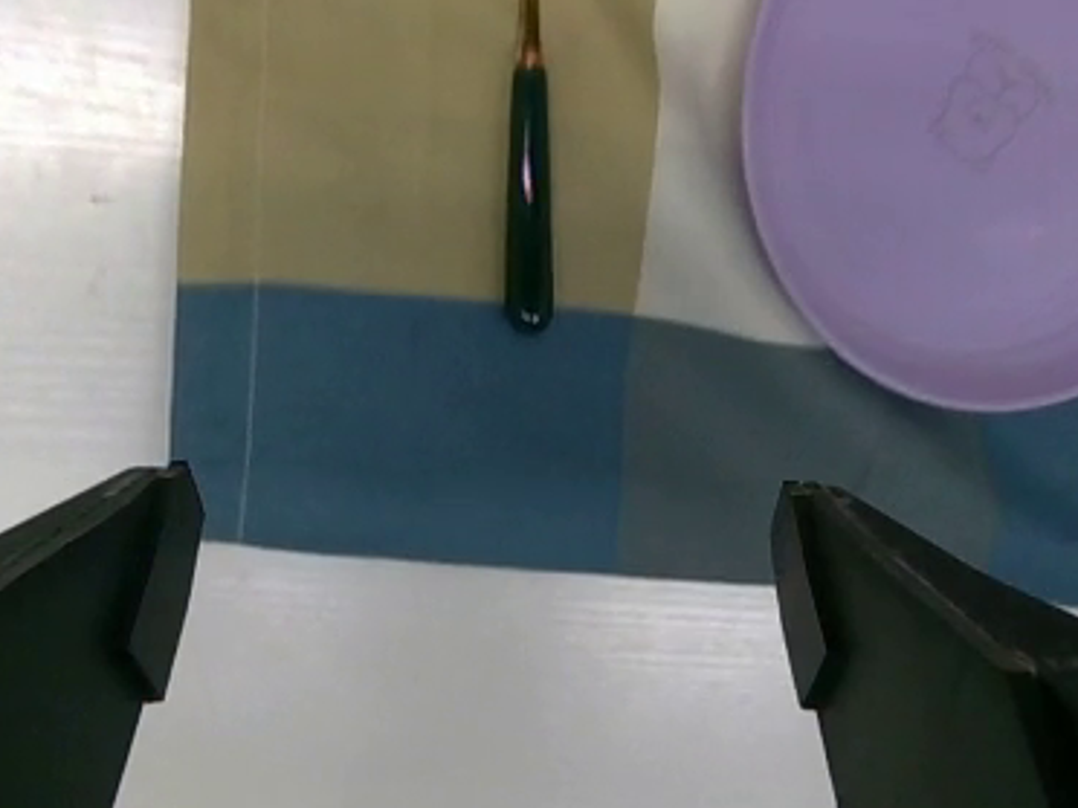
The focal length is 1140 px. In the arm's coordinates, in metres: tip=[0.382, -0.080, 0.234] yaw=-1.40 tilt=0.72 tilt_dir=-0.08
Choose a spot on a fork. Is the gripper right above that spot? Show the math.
Fork: at (525, 21)
Going straight down, the gripper lands at: (361, 303)
Error right in the image ≈ 0.051 m
Error up in the image ≈ 0.087 m
Image right, in the arm's axes = (cos(yaw), sin(yaw)) = (cos(-1.40), sin(-1.40)) = (0.170, -0.985)
Image up, in the arm's axes = (-sin(yaw), cos(yaw)) = (0.985, 0.170)
Move = error right × image right + error up × image up = 0.051 × (0.170, -0.985) + 0.087 × (0.985, 0.170) = (0.094, -0.035) m
Goal = tip + move = (0.382, -0.080) + (0.094, -0.035) = (0.476, -0.115) m
Length of the move = √(0.094² + (-0.035)²) = 0.100 m
Lined up (within 0.02 m)? 0.100 ≥ 0.02, so no
